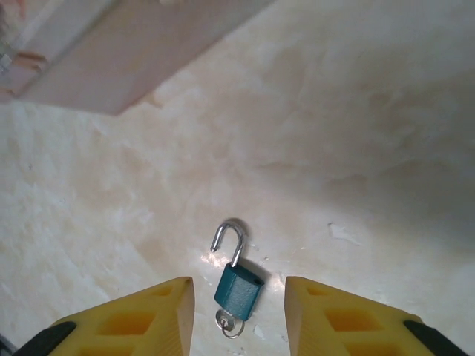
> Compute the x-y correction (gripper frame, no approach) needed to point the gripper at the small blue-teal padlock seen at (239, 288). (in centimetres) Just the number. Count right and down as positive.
[0.1, 5.4]
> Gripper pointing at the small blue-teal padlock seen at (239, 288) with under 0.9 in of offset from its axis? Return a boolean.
False
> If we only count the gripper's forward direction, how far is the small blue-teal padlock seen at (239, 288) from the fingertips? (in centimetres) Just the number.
5.3
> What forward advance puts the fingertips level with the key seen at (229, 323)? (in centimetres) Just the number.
5.5
